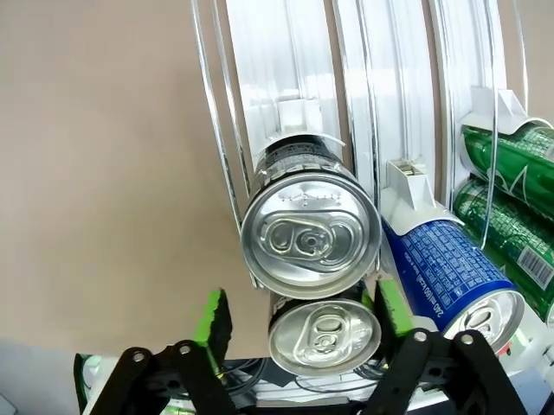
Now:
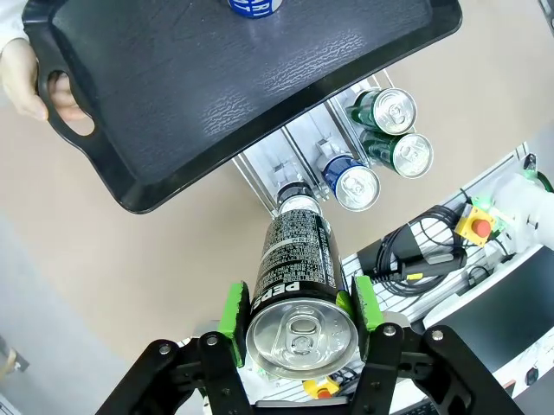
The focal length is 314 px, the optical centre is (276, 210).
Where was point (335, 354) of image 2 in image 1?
moved
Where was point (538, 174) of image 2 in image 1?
out of view
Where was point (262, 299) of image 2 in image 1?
moved
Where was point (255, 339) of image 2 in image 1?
moved
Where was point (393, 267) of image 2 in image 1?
hidden
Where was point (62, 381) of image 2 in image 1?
out of view
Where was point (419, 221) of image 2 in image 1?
hidden
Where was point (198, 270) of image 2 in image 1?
[98, 283]
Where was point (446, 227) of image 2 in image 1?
hidden
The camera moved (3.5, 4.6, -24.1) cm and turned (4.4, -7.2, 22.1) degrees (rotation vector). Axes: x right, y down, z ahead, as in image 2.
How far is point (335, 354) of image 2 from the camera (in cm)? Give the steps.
In image 1: it moved, so can't triangulate
Depth by eye ≈ 13.7 cm
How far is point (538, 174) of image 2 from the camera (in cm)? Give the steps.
In image 1: out of view, so can't triangulate
Depth by eye ≈ 61.3 cm
